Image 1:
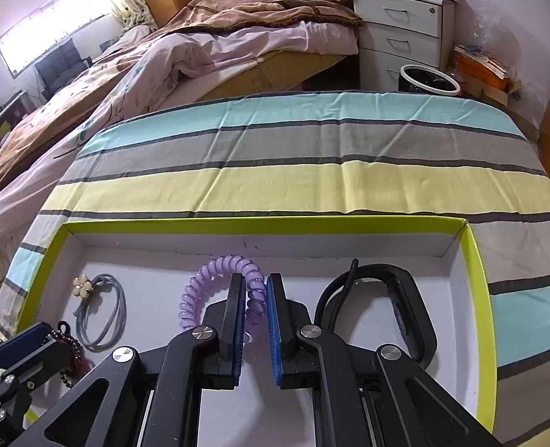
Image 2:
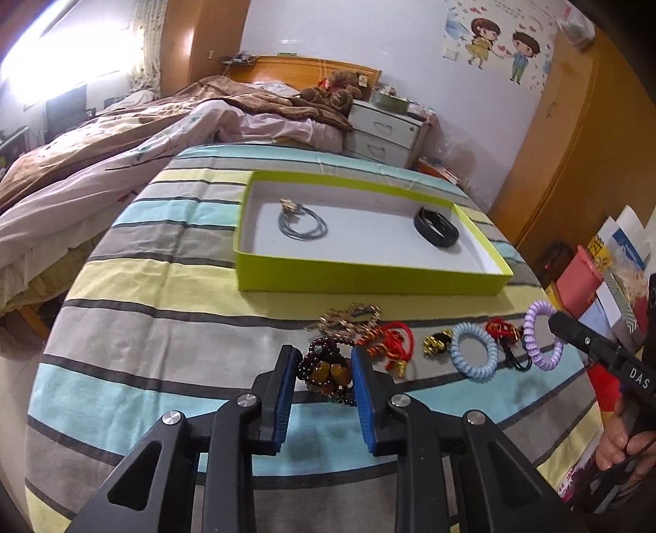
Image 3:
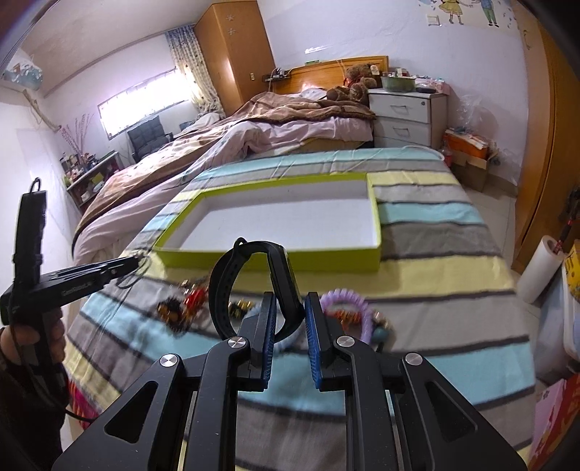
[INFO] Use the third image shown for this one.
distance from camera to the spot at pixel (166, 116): 88.0 inches.
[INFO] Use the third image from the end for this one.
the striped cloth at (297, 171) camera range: 7.5 inches.
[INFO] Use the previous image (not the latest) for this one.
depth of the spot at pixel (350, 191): 11.4 inches.
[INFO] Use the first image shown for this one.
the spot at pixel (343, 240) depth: 5.0 inches.
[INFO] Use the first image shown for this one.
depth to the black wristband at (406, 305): 4.1 inches.
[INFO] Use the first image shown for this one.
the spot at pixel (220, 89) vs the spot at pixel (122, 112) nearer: The spot at pixel (122, 112).
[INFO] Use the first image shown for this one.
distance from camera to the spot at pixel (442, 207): 5.9 inches.
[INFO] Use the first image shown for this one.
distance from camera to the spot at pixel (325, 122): 8.6 inches.
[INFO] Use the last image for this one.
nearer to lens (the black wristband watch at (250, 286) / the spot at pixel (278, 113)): The black wristband watch at (250, 286).
